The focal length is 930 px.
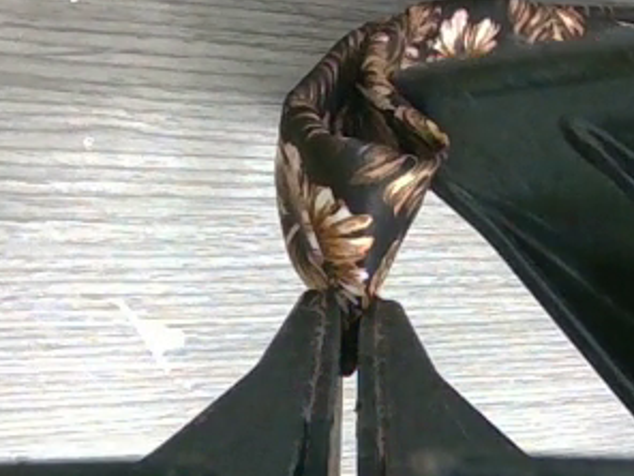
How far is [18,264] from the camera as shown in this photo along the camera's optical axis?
0.203 metres

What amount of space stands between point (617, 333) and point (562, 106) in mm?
33

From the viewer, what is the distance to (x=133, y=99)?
19.3cm

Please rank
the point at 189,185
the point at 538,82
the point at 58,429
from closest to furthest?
the point at 538,82, the point at 189,185, the point at 58,429

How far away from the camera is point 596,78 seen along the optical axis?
0.390ft

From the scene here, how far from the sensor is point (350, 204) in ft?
0.415

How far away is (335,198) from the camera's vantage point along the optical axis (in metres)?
0.127

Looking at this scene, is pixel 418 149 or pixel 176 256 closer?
pixel 418 149

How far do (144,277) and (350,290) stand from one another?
92mm

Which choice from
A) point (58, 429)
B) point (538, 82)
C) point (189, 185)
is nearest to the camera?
point (538, 82)

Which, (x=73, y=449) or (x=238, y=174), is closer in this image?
(x=238, y=174)

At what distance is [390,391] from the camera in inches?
3.94

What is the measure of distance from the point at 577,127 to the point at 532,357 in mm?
150

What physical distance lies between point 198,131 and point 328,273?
3.09 inches

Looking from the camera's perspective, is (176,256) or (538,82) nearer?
(538,82)

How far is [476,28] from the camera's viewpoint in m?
0.190

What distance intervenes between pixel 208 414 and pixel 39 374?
0.441ft

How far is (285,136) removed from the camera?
134mm

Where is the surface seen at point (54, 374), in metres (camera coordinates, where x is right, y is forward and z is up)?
(-0.060, 0.219, -0.031)

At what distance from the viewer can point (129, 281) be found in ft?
0.699

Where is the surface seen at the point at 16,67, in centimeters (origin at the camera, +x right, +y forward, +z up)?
(-5.9, 18.3, 3.4)

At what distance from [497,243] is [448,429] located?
0.186ft

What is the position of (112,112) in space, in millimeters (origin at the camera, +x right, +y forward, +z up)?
(-42, 193, 26)
